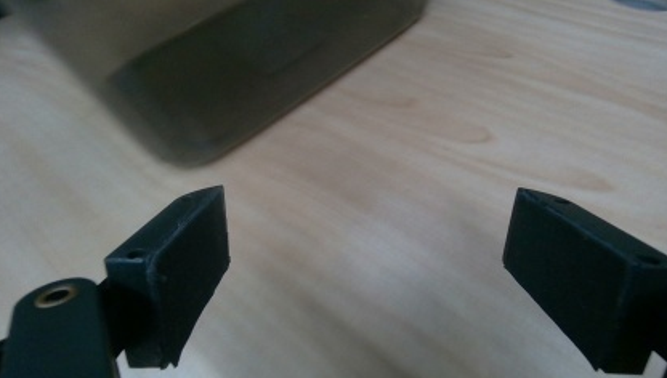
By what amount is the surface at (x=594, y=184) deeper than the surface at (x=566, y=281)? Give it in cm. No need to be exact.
7 cm, approximately.
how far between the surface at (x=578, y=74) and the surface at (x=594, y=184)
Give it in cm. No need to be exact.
Straight line: 7 cm.
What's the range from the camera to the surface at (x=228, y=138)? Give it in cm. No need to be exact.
Somewhere near 18 cm.
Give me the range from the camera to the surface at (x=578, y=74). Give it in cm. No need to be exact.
About 18 cm.
